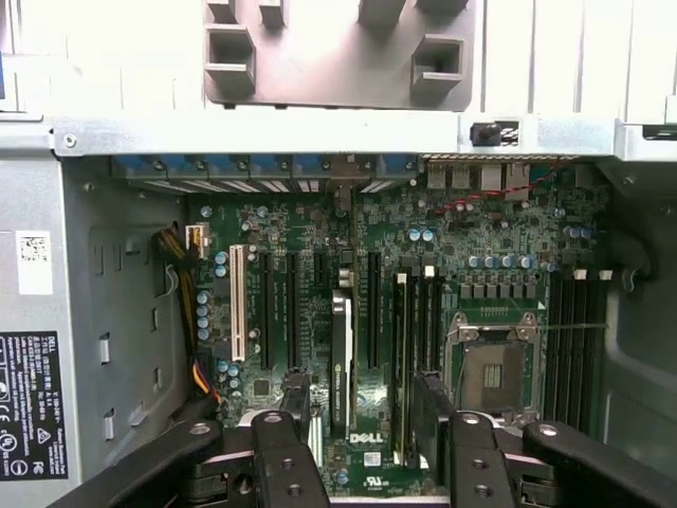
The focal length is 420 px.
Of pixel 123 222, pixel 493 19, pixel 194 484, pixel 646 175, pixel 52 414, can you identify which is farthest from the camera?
pixel 493 19

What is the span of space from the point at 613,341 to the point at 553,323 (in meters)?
0.05

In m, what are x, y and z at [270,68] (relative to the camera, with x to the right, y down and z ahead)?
(-0.052, -0.147, 0.320)

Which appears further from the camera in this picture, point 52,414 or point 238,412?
point 238,412

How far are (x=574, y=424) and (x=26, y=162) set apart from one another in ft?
1.30

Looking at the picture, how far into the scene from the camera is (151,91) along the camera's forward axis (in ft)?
1.05

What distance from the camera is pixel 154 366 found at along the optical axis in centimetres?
25.9

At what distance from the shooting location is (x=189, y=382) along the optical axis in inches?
12.48

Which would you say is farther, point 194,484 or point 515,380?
point 515,380

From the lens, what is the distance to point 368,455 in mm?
332

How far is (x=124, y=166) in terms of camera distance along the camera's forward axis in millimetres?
199

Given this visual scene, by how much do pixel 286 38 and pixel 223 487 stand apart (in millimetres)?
317

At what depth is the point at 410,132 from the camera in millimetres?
164

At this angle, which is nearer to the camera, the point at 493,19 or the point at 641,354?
the point at 641,354

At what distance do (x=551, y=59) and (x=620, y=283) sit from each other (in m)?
0.18

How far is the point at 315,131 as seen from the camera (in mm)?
163

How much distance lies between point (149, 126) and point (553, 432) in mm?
166

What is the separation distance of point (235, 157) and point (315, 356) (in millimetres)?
178

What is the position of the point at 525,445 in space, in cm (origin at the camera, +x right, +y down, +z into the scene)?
(4.4, 4.3, 9.6)

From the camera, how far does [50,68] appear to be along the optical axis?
0.29m

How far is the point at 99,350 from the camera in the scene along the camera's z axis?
0.19m

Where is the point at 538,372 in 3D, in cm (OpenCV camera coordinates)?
(16.2, 9.0, 33.2)

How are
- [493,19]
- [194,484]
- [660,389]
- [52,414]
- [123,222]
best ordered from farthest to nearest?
[493,19] → [660,389] → [123,222] → [52,414] → [194,484]
